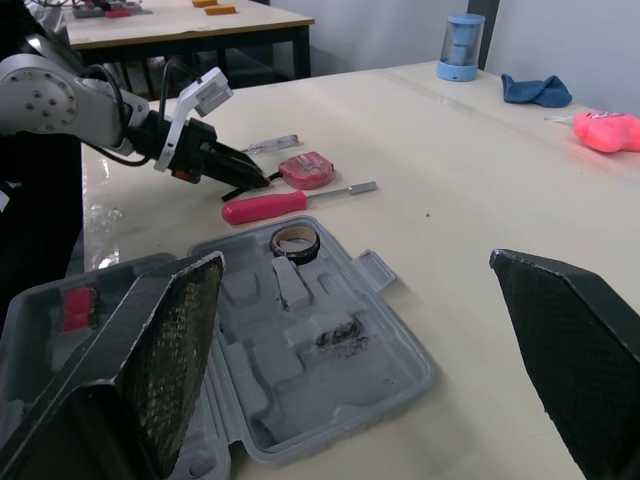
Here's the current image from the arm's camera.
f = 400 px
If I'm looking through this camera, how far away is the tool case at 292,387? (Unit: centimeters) 23.6 cm
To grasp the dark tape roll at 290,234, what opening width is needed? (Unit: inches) 1.6 in
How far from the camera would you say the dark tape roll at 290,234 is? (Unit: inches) 14.3 in
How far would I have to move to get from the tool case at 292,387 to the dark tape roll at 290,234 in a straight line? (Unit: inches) 6.2 in
